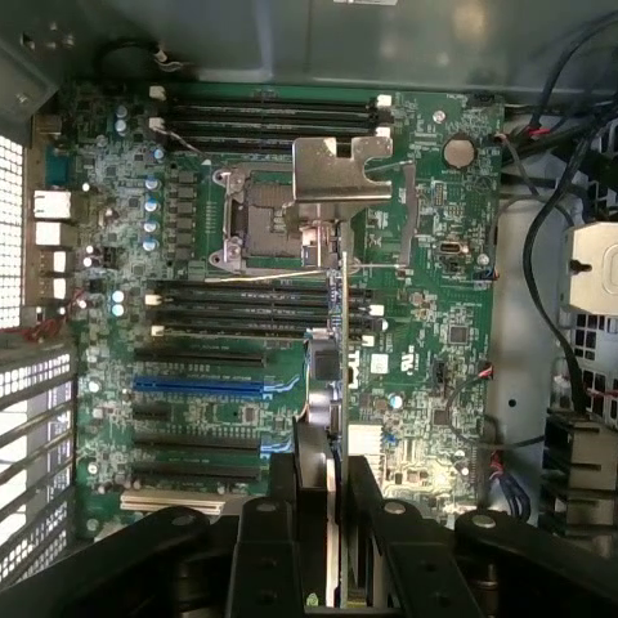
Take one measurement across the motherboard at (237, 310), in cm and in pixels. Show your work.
Physical span ≈ 28.8 cm
Endpoints: (68, 310), (491, 310)
Apparent span = 491 - 68 = 423 px
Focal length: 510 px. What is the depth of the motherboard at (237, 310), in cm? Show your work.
Distance from the camera = focal length × physical span / apparent span = 510 × 28.8 / 423 = 34.7 cm
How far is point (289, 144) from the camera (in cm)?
33.5
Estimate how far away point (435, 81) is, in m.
0.324
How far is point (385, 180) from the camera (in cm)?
33.7
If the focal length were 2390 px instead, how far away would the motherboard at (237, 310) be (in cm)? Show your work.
Distance from the camera = focal length × physical span / apparent span = 2390 × 28.8 / 423 = 162.7 cm
